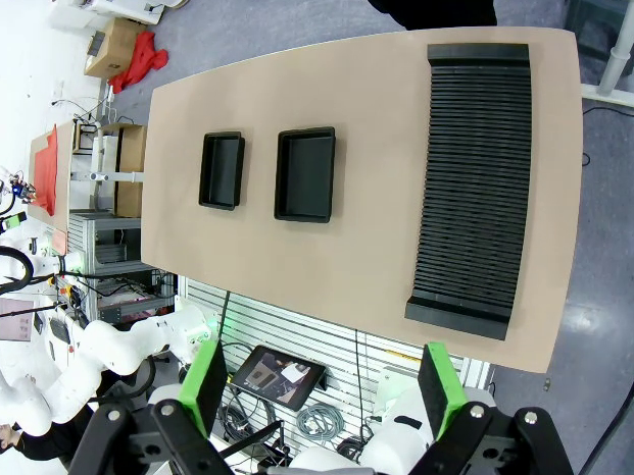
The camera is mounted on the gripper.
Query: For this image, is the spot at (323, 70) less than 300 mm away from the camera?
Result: nope
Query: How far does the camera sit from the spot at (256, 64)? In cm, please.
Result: I'd estimate 83.1 cm.
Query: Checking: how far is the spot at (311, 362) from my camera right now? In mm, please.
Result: The camera is 948 mm from the spot at (311, 362).
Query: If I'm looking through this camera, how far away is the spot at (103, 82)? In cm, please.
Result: It's about 299.4 cm away.
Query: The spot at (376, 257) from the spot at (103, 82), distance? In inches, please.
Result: I get 141.8 in.
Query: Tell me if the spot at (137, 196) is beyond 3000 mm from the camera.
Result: nope
